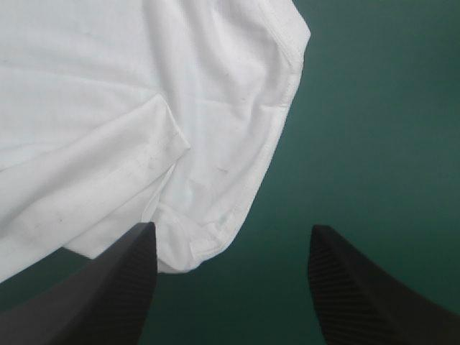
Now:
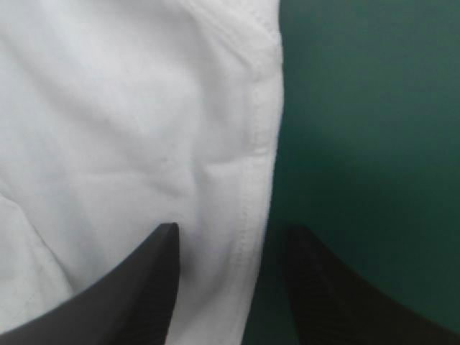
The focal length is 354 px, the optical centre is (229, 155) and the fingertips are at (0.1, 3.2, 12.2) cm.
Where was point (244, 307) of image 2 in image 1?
[256, 182]
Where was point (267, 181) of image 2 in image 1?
[283, 119]
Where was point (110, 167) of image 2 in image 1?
[216, 98]
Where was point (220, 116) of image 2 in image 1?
[273, 84]
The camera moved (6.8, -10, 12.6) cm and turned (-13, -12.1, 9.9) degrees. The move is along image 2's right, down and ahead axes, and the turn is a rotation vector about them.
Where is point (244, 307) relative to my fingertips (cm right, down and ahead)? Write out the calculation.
In image 1: (256, 182)
Lens distortion: small
Corrected for the turn = (256, 182) rotated by (13, 12.1, -9.9) degrees = (332, 89)
Parallax in y = 89 - 307 = -218 px
Pixels from centre = 89 - 155 = -66 px
Depth = (focal length * move down - pixels from centre * move ahead) / parallax = (354 * (-10) - (-66) * 12.6) / (-218) = (-3540 - (-831.6)) / (-218) = -2708.4 / (-218) = 12.4 cm
Right of the camera = (x - centre x) * depth / focal length = (244 - 229) * 12.4 / 354 = 0.5 cm
Down from the camera = (y - centre y) * depth / focal length = (307 - 155) * 12.4 / 354 = 5.3 cm
Offset = (right, down, depth) - fingertips = (0.5, 5.3, 12.4) - (0.1, 3.2, 12.2) = (0.4, 2.1, 0.2) cm
Between the fingers? no
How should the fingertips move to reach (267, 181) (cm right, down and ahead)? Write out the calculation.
In image 1: (283, 119)
Lens distortion: small
Corrected for the turn = (283, 119) rotated by (13, 12.1, -9.9) degrees = (353, 13)
Parallax in y = 13 - 181 = -168 px
Pixels from centre = 13 - 155 = -142 px
Depth = (focal length * move down - pixels from centre * move ahead) / parallax = (354 * (-10) - (-142) * 12.6) / (-168) = (-3540 - (-1789.2)) / (-168) = -1750.8 / (-168) = 10.4 cm
Right of the camera = (x - centre x) * depth / focal length = (267 - 229) * 10.4 / 354 = 1.1 cm
Down from the camera = (y - centre y) * depth / focal length = (181 - 155) * 10.4 / 354 = 0.8 cm
Offset = (right, down, depth) - fingertips = (1.1, 0.8, 10.4) - (0.1, 3.2, 12.2) = (1.0, -2.4, -1.8) cm
Between the fingers? no
